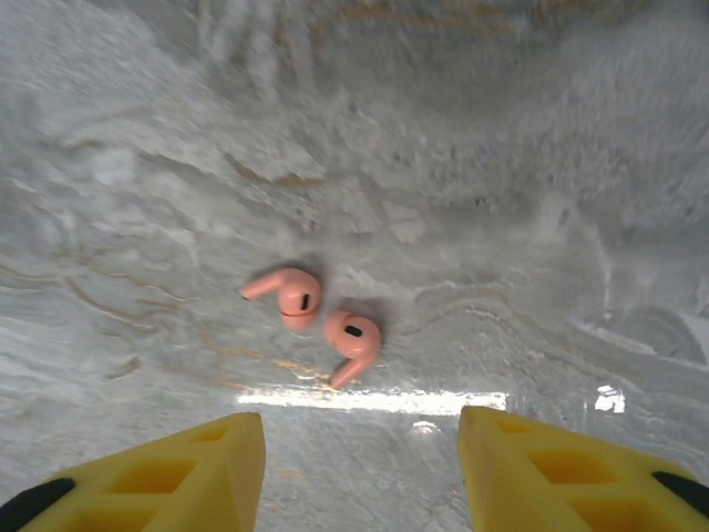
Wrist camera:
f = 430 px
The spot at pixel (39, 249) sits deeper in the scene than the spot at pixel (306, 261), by 0.038 m.
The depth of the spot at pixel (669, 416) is 0.137 m.
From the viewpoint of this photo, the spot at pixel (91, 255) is 0.192 m away.
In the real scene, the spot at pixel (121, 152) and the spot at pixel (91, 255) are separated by 0.050 m, point to point.
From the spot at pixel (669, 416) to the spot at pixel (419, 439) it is 0.083 m.
